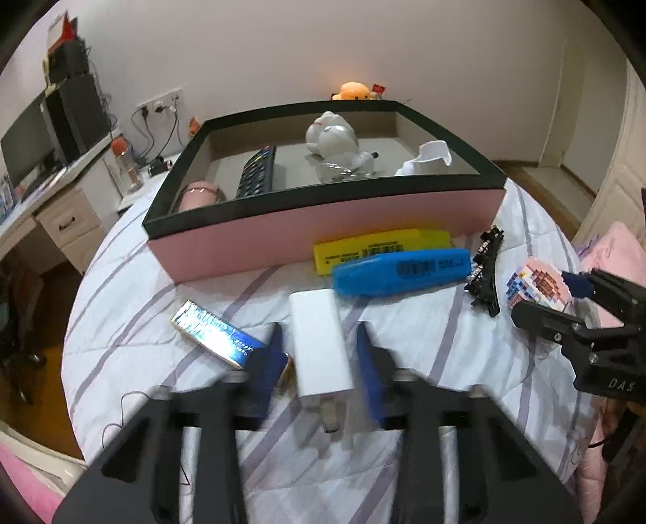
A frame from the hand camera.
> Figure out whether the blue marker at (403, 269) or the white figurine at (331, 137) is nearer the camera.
blue marker
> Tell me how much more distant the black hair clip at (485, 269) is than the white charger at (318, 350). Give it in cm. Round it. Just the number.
6
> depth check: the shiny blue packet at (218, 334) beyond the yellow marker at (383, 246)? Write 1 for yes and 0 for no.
0
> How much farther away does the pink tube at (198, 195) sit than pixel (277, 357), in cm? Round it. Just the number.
8
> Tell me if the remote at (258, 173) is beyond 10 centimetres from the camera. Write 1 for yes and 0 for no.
1
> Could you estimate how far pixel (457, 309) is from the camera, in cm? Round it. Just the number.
14
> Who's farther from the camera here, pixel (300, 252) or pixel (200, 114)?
pixel (200, 114)
